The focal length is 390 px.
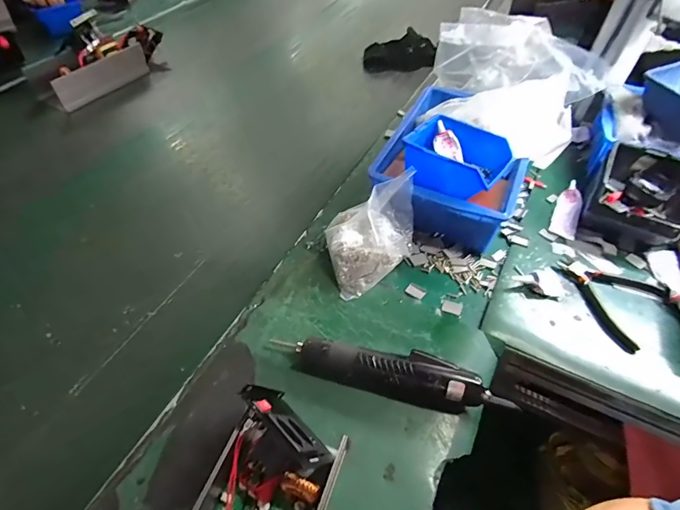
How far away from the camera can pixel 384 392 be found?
1.379 ft

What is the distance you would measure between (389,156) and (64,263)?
956 millimetres

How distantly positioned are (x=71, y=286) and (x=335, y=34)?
170.1 cm

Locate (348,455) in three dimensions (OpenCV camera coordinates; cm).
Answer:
(0.9, 20.4, 38.4)

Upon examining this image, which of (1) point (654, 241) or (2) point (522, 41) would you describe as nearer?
(1) point (654, 241)

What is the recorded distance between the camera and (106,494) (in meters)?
0.36

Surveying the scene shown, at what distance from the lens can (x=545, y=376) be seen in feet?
1.57

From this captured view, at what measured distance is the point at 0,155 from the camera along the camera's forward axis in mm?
947

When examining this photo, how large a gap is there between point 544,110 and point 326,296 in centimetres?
45.0

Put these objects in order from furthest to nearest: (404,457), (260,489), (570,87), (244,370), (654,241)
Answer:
(570,87)
(654,241)
(244,370)
(404,457)
(260,489)

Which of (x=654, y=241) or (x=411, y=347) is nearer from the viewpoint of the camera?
(x=411, y=347)

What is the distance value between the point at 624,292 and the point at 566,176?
0.25m

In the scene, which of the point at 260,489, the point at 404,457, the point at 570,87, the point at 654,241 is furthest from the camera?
the point at 570,87

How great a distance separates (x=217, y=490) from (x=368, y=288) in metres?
0.28

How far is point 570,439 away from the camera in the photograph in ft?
3.14

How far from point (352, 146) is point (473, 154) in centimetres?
54.3

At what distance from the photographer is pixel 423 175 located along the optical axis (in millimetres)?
541

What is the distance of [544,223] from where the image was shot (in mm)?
606

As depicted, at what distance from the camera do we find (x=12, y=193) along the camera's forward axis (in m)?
0.97

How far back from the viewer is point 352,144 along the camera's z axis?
3.582 ft

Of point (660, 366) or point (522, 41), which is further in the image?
point (522, 41)

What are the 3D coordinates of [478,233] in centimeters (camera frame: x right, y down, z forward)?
(19.2, -2.8, 54.8)

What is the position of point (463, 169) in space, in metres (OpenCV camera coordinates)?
(0.159, -0.107, 0.514)
